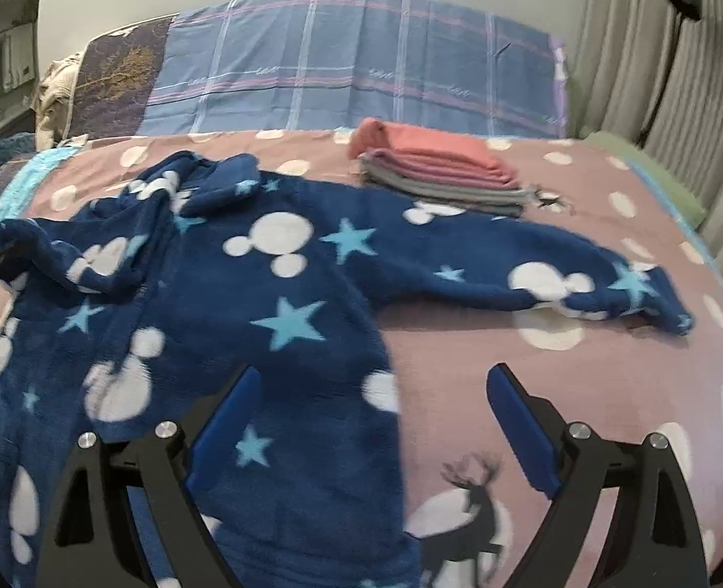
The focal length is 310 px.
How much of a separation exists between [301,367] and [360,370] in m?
0.037

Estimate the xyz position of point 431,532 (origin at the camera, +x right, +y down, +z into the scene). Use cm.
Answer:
(3.8, 13.5, 13.5)

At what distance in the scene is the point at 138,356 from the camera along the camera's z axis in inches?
7.13

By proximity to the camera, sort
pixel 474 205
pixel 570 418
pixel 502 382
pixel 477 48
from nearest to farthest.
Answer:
pixel 502 382
pixel 570 418
pixel 474 205
pixel 477 48

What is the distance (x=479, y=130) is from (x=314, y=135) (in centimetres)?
51.9

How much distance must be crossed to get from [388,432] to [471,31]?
117.0cm

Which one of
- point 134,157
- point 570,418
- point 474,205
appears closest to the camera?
point 570,418

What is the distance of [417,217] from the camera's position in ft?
1.025

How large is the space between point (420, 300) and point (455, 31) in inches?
40.64

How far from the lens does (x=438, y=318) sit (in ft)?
0.778

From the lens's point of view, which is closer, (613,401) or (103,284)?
(613,401)

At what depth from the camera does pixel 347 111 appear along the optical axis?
2.539 feet

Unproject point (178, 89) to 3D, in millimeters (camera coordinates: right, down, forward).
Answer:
(-608, -656, 732)

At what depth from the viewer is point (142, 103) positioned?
0.723 m

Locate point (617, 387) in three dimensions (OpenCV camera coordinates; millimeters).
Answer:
(205, 78, 181)

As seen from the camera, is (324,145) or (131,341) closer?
(131,341)

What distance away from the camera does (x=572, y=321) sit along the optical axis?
0.228 m

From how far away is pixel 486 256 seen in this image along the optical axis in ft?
0.896

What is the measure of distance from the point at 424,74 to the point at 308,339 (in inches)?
36.67

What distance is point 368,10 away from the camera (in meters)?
0.698

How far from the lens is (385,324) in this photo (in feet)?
0.760

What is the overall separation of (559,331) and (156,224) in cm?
38.0
